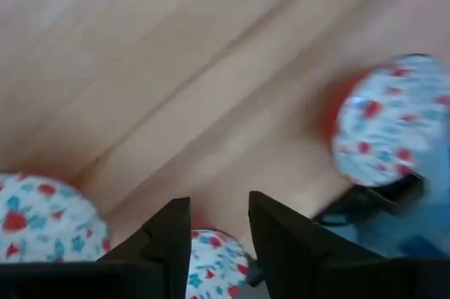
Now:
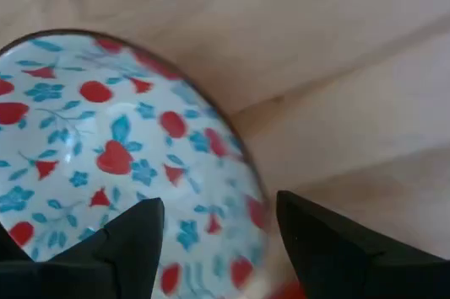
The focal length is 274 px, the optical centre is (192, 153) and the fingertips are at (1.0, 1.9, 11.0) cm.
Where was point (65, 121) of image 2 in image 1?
out of view
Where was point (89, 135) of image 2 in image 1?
out of view
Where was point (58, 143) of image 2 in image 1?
out of view
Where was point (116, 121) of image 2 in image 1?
[9, 199]
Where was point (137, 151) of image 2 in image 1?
[28, 211]
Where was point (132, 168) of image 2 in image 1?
[28, 223]
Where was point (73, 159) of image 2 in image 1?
out of view
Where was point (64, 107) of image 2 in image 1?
out of view
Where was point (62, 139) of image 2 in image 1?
out of view
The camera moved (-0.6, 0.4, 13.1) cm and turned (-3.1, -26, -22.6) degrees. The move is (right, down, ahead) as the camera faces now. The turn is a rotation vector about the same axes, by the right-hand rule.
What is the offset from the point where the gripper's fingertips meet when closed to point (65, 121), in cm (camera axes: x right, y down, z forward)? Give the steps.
In image 1: out of view, so can't triangulate
Depth ≈ 14.9 cm
Right of the camera = (x − centre x) × depth ÷ focal length = (65 − 192) × 14.9 ÷ 274 = -6.9 cm
Down from the camera = (y − centre y) × depth ÷ focal length = (121 − 153) × 14.9 ÷ 274 = -1.7 cm
From the fingertips = (right, down, depth) − fingertips = (-6.9, -1.7, 14.9) − (1.0, 1.9, 11.0) = (-7.9, -3.6, 3.9) cm
Would closing now pinch that exact spot? no
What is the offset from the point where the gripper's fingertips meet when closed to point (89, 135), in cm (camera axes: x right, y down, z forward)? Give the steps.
In image 1: out of view, so can't triangulate
Depth ≈ 15.3 cm
Right of the camera = (x − centre x) × depth ÷ focal length = (89 − 192) × 15.3 ÷ 274 = -5.8 cm
Down from the camera = (y − centre y) × depth ÷ focal length = (135 − 153) × 15.3 ÷ 274 = -1.0 cm
From the fingertips = (right, down, depth) − fingertips = (-5.8, -1.0, 15.3) − (1.0, 1.9, 11.0) = (-6.8, -2.9, 4.3) cm
Would closing now pinch that exact spot? no
